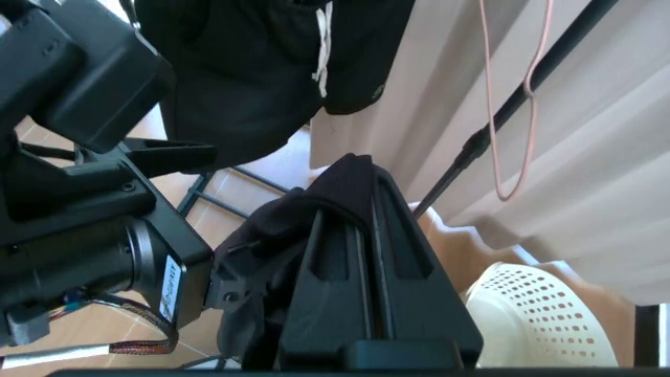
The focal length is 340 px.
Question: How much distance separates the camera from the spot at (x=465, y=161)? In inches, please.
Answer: 24

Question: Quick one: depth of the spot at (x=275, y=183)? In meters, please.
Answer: 1.41

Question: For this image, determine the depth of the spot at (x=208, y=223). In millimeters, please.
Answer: 1326

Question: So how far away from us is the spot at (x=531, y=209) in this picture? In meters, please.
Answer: 1.08

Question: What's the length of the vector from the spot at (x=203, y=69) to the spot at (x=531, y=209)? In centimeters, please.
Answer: 104

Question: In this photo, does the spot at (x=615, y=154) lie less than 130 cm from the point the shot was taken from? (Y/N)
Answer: Y

